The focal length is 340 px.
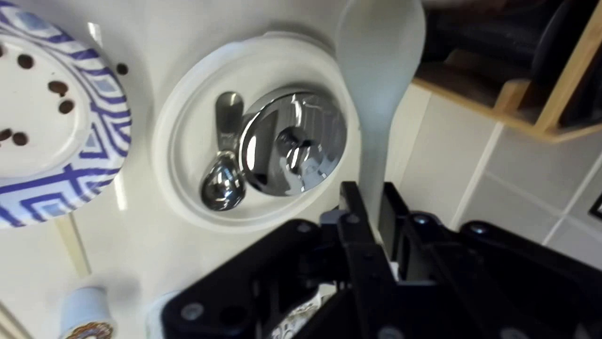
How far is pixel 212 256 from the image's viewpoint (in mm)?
414

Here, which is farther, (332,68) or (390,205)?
(332,68)

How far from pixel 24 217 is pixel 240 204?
0.614 feet

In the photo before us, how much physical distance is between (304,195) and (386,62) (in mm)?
274

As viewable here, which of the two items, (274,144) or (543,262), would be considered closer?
(543,262)

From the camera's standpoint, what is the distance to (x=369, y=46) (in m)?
0.161

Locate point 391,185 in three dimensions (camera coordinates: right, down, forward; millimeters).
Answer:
(41, 7, 161)

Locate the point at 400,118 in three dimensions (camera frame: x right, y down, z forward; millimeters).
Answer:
(134, -72, 479)

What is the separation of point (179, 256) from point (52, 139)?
0.182 m

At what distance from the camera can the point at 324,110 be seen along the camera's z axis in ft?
1.203

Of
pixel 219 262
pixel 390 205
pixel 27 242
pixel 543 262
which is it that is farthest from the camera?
pixel 219 262

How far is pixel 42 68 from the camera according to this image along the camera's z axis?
0.233m

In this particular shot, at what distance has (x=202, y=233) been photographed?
38.7cm

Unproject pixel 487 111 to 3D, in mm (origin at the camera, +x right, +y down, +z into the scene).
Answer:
(160, -52, 301)

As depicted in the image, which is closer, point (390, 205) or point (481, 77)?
point (390, 205)

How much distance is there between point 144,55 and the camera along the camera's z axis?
10.39 inches

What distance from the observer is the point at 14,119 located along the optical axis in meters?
0.239

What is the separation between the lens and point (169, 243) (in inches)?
14.51

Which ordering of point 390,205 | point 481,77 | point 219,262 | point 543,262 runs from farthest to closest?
point 219,262
point 481,77
point 390,205
point 543,262

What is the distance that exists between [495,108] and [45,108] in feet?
1.145

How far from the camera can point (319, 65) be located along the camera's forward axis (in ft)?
1.113

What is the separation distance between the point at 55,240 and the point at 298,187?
0.233m

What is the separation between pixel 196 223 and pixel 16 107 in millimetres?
172
